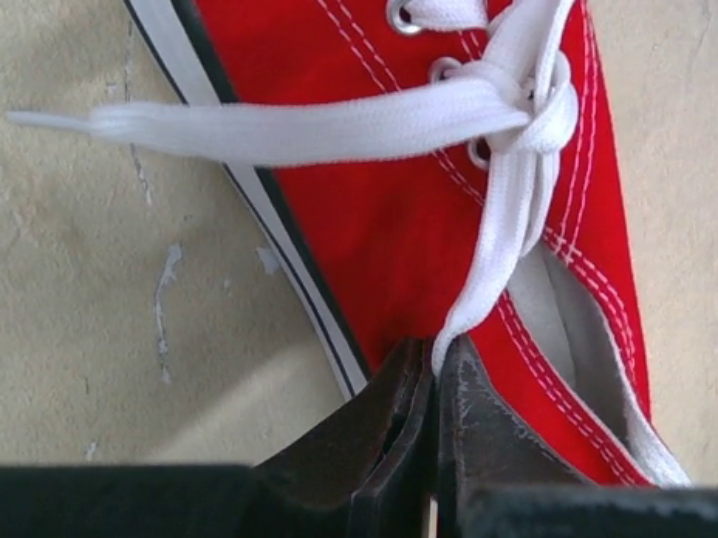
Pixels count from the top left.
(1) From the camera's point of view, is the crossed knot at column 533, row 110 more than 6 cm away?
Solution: yes
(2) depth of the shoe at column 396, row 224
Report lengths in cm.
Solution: roughly 13.7 cm
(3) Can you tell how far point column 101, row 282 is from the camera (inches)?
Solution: roughly 5.7 in
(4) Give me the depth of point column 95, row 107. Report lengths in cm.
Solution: roughly 13.6 cm
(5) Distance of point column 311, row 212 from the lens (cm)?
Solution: roughly 13.1 cm
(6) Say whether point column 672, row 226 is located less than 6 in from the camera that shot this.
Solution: no
